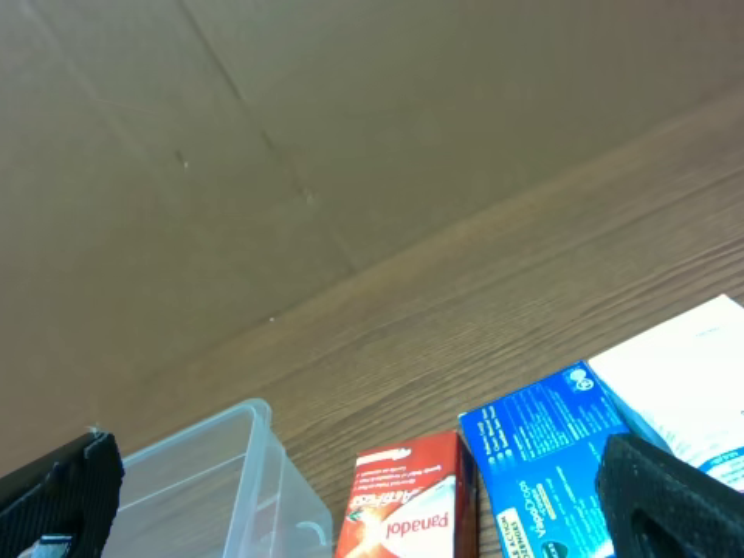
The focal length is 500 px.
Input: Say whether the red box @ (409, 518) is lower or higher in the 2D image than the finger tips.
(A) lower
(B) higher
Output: A
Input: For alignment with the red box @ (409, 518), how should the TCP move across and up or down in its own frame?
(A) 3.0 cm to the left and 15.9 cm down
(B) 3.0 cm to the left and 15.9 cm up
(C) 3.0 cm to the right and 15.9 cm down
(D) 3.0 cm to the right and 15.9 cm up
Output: C
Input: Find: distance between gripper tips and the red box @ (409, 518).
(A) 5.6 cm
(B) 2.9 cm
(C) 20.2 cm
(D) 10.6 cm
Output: C
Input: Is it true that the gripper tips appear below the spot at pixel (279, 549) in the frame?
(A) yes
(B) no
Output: B
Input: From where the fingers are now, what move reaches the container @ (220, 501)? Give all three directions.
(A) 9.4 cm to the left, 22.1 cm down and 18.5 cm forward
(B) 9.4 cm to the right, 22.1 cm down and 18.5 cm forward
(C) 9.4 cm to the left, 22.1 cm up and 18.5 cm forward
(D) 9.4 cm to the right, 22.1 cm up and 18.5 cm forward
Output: A
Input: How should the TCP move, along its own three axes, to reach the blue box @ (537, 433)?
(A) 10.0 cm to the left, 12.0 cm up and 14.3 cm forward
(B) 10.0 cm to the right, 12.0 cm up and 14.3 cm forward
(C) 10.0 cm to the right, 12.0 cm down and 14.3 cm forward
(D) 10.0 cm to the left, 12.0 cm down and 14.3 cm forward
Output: C
